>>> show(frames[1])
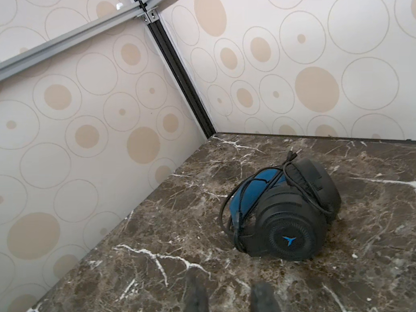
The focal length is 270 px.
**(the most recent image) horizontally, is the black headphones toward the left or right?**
right

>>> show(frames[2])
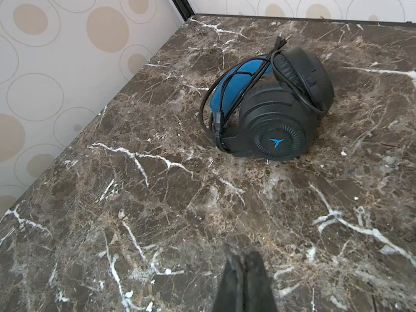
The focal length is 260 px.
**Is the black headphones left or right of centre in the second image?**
right

